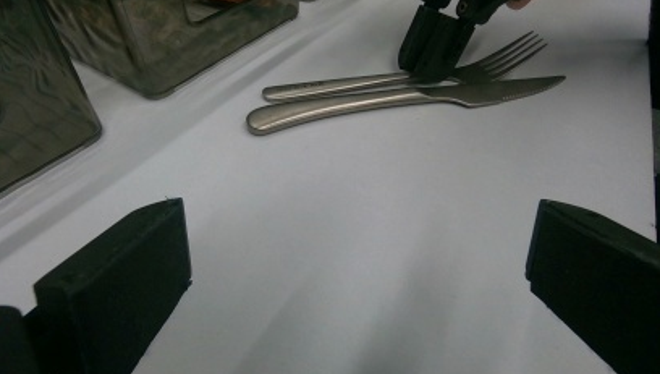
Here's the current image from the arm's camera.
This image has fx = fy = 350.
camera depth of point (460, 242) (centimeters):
16.0
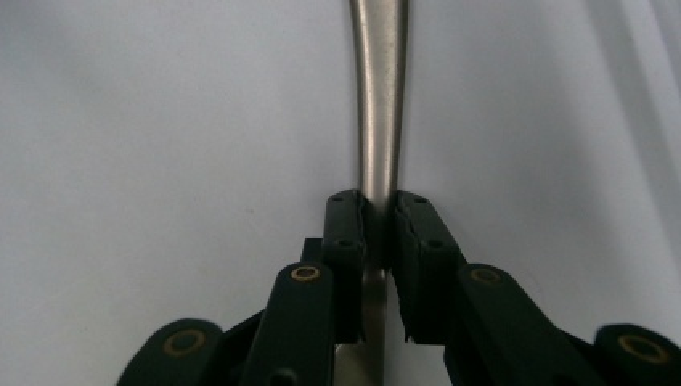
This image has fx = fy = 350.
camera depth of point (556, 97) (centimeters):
10.2
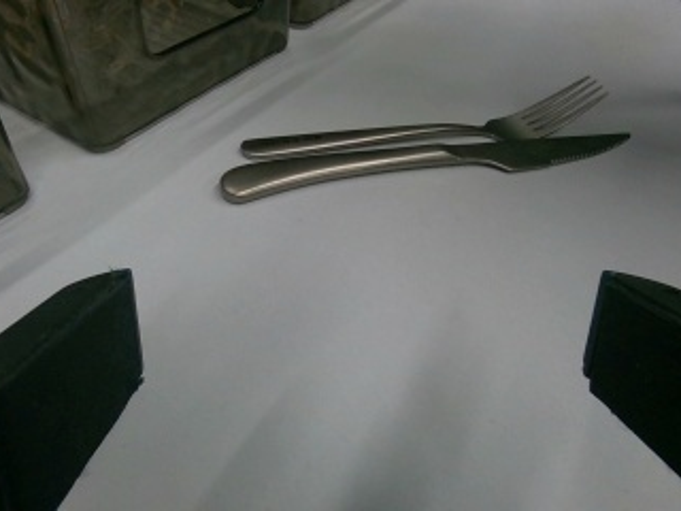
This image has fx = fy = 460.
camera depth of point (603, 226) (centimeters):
21.4
